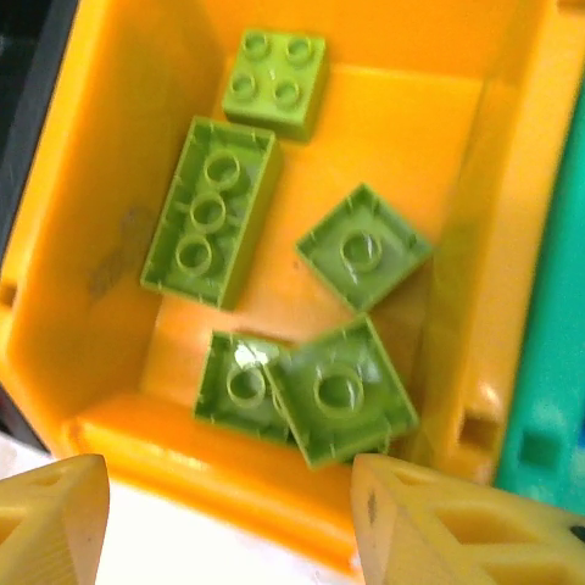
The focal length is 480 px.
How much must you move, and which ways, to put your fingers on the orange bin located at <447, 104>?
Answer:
That's 7.9 centimeters right, 6.1 centimeters up and 11.5 centimeters forward.
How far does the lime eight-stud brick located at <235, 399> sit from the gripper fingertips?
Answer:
Around 6.5 centimeters to the lime eight-stud brick located at <235, 399>.
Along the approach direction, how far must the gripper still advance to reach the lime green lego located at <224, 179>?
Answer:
10.8 centimeters more.
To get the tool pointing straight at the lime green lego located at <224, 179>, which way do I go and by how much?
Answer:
You'd go 0.1 centimeters left and 3.5 centimeters up.
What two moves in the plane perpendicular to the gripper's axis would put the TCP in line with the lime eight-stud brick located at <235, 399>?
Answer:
To line the gripper up with the lime eight-stud brick located at <235, 399> in its own frame, it should move 0.3 centimeters right and 2.7 centimeters down.
